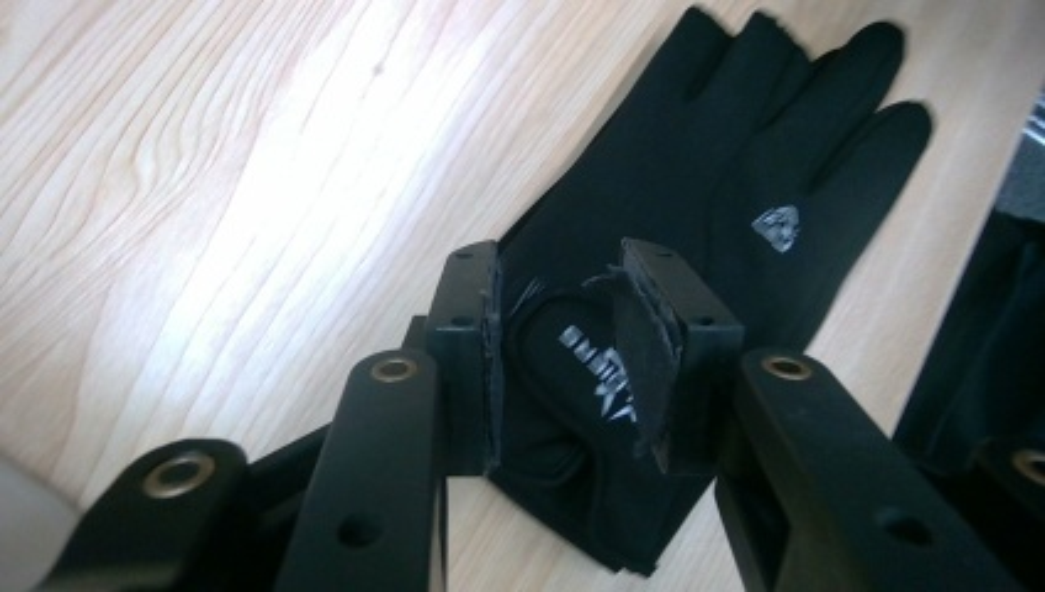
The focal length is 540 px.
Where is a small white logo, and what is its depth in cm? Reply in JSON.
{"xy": [605, 363], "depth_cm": 16.6}
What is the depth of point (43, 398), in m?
0.17
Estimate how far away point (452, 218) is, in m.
0.20
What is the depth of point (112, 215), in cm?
18.6
